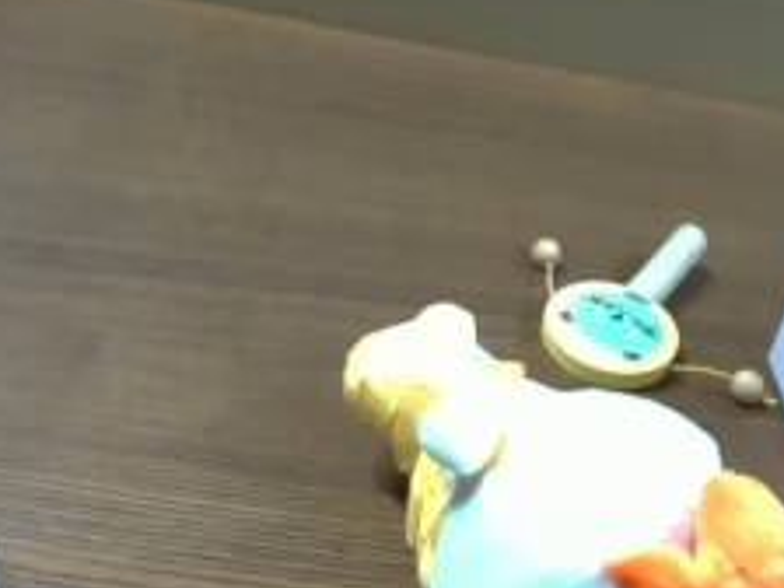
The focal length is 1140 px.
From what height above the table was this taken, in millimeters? The camera is at 246 millimeters.
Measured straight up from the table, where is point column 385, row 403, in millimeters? It's 37 millimeters up.
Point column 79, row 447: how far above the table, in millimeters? Its height is 0 millimeters.
